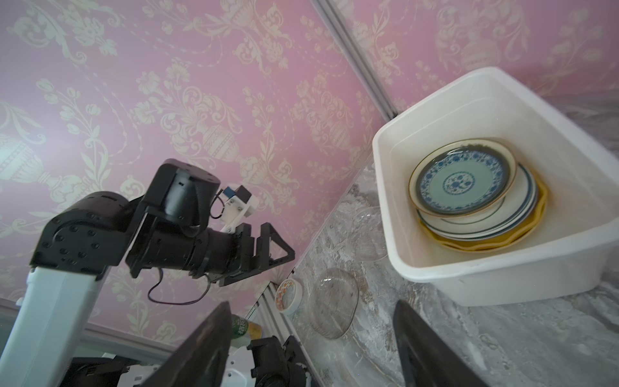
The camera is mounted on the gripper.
What depth does the camera see pixel (385, 96) at?
Around 31.0 inches.
Pixel (230, 174) vs pixel (225, 276): is the first one farther from the camera?
Yes.
Give the depth of pixel (305, 79) relative to the camera.
Around 26.3 inches.
Depth-wise, how much farther is pixel (538, 186) than pixel (560, 304)?
Around 2.0 inches.
What is the Euclidean distance between pixel (560, 304) and pixel (230, 174)?
Around 26.8 inches.
